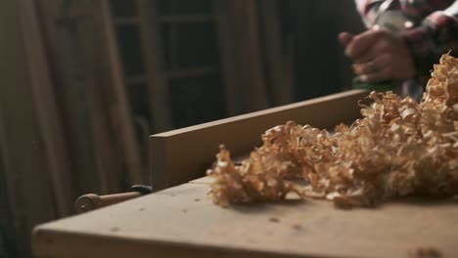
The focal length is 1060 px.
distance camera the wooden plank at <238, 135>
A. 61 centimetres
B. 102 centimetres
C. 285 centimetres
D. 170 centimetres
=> D. 170 centimetres
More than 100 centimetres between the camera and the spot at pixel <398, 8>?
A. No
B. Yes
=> B. Yes
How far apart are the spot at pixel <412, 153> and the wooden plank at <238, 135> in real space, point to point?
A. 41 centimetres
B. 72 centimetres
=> A. 41 centimetres
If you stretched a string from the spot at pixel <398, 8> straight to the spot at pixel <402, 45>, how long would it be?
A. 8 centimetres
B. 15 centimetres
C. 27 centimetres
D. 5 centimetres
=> B. 15 centimetres
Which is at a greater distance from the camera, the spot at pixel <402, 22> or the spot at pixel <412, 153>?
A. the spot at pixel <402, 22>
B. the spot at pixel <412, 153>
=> A. the spot at pixel <402, 22>
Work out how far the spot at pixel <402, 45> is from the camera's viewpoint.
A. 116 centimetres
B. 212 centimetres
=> B. 212 centimetres
